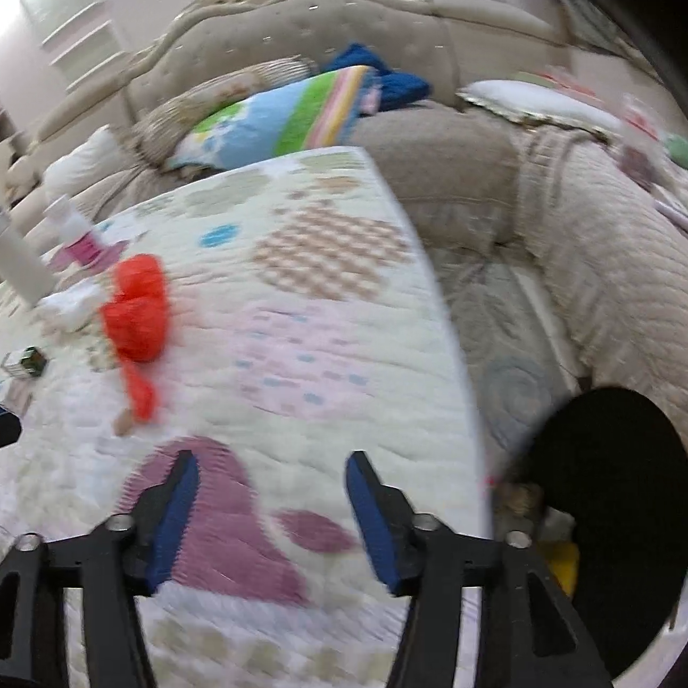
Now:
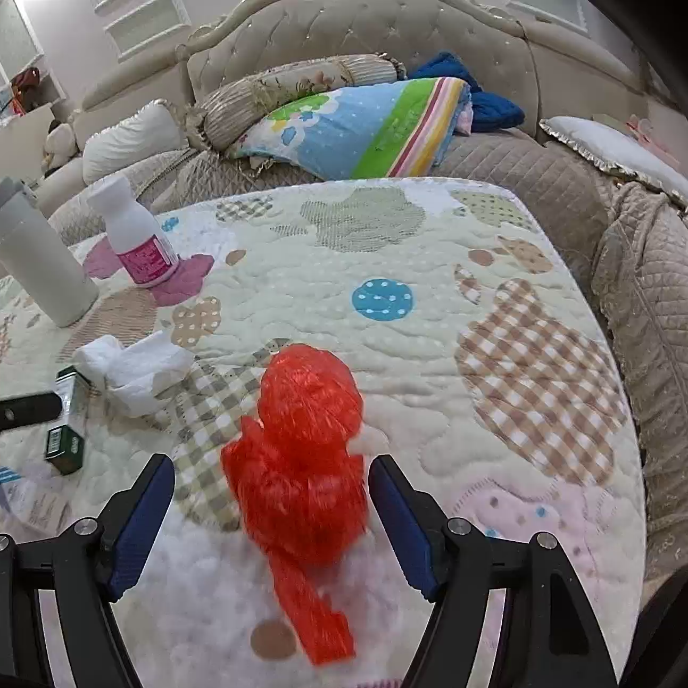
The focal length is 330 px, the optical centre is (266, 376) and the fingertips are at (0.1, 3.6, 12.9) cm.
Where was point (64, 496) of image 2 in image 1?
[29, 389]
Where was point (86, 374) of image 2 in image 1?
[45, 315]
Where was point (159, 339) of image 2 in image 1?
[86, 283]
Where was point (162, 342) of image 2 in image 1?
[88, 284]
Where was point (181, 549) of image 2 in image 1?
[88, 387]
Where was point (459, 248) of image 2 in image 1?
[282, 194]
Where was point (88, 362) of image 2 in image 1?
[47, 305]
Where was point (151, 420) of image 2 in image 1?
[82, 332]
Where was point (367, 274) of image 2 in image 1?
[216, 225]
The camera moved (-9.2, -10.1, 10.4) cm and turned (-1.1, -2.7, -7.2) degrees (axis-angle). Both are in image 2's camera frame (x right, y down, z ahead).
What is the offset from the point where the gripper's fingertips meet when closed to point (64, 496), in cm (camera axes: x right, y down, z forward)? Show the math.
In image 1: (29, 389)
Lens distortion: too large to triangulate
Depth by eye: about 18.3 cm
Right of the camera: about -13.8 cm
Down from the camera: about 8.2 cm
Offset = (right, down, depth) - fingertips = (-13.8, 8.2, 18.3) - (0.1, 3.6, 12.9) = (-13.9, 4.6, 5.4) cm
If I closed now, would that point be between the fingertips? no
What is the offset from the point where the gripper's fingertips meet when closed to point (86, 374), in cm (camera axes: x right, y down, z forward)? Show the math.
In image 1: (45, 315)
Lens distortion: too large to triangulate
Depth by eye: about 20.1 cm
Right of the camera: about -12.3 cm
Down from the camera: about -0.1 cm
Offset = (right, down, depth) - fingertips = (-12.3, -0.1, 20.1) - (0.1, 3.6, 12.9) = (-12.4, -3.7, 7.2) cm
If I closed now, would that point be between the fingertips? no
